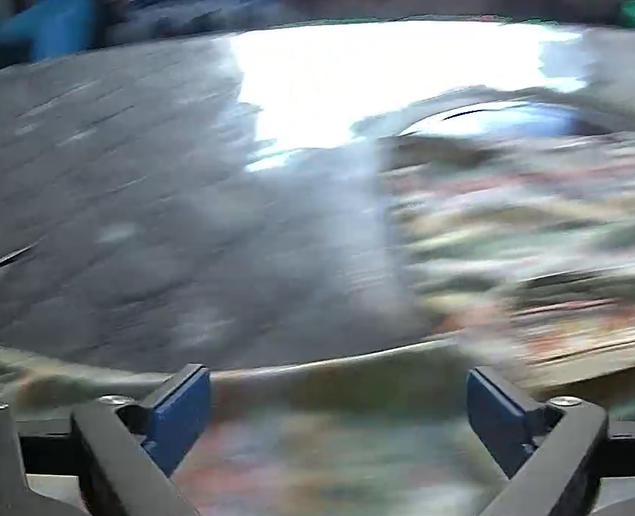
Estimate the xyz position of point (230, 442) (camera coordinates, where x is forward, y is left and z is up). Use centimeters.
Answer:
(20.6, 3.4, -7.2)

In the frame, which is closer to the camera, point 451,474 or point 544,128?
point 451,474

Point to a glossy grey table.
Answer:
(99, 194)

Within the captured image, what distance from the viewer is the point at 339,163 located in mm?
366

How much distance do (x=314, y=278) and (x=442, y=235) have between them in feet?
0.245

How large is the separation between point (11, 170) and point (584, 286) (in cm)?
41.1

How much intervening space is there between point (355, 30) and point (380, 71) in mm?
123

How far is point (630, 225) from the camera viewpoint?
11.75 inches

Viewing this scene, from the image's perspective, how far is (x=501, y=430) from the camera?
11.3 cm

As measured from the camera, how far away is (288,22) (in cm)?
163.1

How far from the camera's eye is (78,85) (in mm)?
513

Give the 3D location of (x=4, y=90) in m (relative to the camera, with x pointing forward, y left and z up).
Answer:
(0.535, 0.357, 0.186)

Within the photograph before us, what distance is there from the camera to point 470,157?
36.1cm

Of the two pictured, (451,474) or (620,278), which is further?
(620,278)

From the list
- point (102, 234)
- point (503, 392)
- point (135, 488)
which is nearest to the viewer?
point (135, 488)

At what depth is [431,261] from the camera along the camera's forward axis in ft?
0.919

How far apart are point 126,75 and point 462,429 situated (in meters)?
0.477

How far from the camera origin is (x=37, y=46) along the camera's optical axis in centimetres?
117.2
